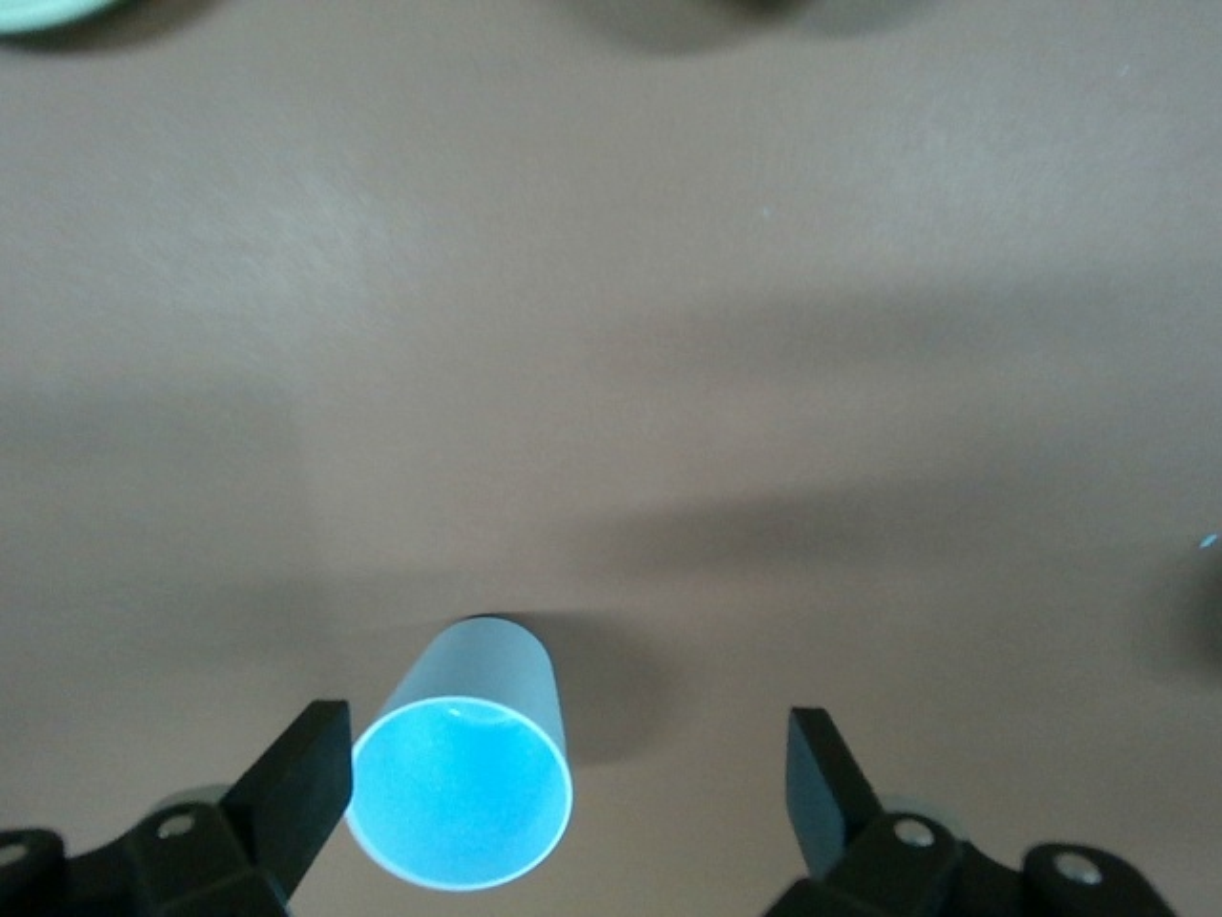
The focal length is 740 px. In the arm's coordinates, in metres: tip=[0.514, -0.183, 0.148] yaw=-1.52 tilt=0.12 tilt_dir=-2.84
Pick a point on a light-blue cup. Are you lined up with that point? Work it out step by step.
Light-blue cup: at (461, 807)
Where the gripper would land: (581, 539)
Offset right in the image ≈ -0.048 m
Offset up in the image ≈ -0.089 m
Image right, in the arm's axes = (cos(yaw), sin(yaw)) = (cos(-1.52), sin(-1.52)) = (0.051, -0.999)
Image up, in the arm's axes = (-sin(yaw), cos(yaw)) = (0.999, 0.051)
Move = offset right · image right + offset up · image up = -0.048 · (0.051, -0.999) + (-0.089) · (0.999, 0.051) = (-0.091, 0.043) m
Goal = tip + move = (0.514, -0.183) + (-0.091, 0.043) = (0.423, -0.140) m
Length of the move = √((-0.091)² + 0.043²) = 0.101 m
Lined up (within 0.02 m)? 0.101 ≥ 0.02, so no
